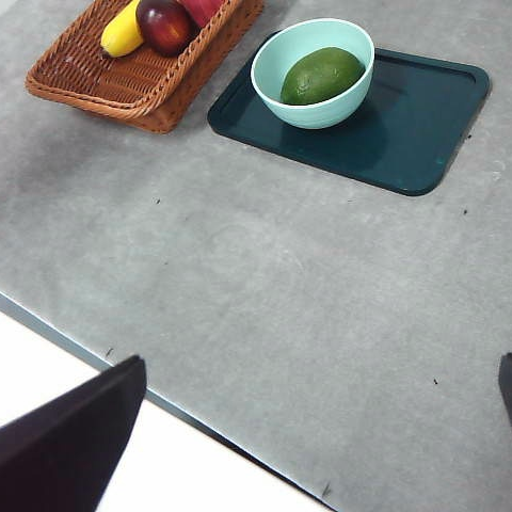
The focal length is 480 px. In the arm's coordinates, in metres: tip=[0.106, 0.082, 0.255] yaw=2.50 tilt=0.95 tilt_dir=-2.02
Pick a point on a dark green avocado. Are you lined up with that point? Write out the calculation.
Dark green avocado: at (321, 75)
Going straight down, the gripper lands at: (413, 485)
Offset right in the image ≈ -0.050 m
Offset up in the image ≈ 0.349 m
Image right, in the arm's axes = (cos(yaw), sin(yaw)) = (cos(2.50), sin(2.50)) = (-0.801, 0.598)
Image up, in the arm's axes = (-sin(yaw), cos(yaw)) = (-0.598, -0.801)
Move = offset right × image right + offset up × image up = -0.050 × (-0.801, 0.598) + 0.349 × (-0.598, -0.801) = (-0.169, -0.309) m
New position = tip + move = (0.106, 0.082) + (-0.169, -0.309) = (-0.063, -0.227) m
Distance to move = √((-0.169)² + (-0.309)²) = 0.352 m
Lined up (within 0.02 m)? 0.352 ≥ 0.02, so no
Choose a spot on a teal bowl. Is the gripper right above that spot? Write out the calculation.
Teal bowl: at (266, 64)
Going straight down, the gripper lands at: (413, 485)
Offset right in the image ≈ -0.106 m
Offset up in the image ≈ 0.376 m
Image right, in the arm's axes = (cos(yaw), sin(yaw)) = (cos(2.50), sin(2.50)) = (-0.801, 0.598)
Image up, in the arm's axes = (-sin(yaw), cos(yaw)) = (-0.598, -0.801)
Move = offset right × image right + offset up × image up = -0.106 × (-0.801, 0.598) + 0.376 × (-0.598, -0.801) = (-0.140, -0.365) m
New position = tip + move = (0.106, 0.082) + (-0.140, -0.365) = (-0.034, -0.283) m
Distance to move = √((-0.140)² + (-0.365)²) = 0.391 m
Lined up (within 0.02 m)? 0.391 ≥ 0.02, so no
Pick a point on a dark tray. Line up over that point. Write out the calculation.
Dark tray: at (420, 118)
Going straight down, the gripper lands at: (413, 485)
Offset right in the image ≈ 0.038 m
Offset up in the image ≈ 0.324 m
Image right, in the arm's axes = (cos(yaw), sin(yaw)) = (cos(2.50), sin(2.50)) = (-0.801, 0.598)
Image up, in the arm's axes = (-sin(yaw), cos(yaw)) = (-0.598, -0.801)
Move = offset right × image right + offset up × image up = 0.038 × (-0.801, 0.598) + 0.324 × (-0.598, -0.801) = (-0.224, -0.237) m
New position = tip + move = (0.106, 0.082) + (-0.224, -0.237) = (-0.118, -0.155) m
Distance to move = √((-0.224)² + (-0.237)²) = 0.326 m
Lined up already (within 0.02 m)? 0.326 ≥ 0.02, so no
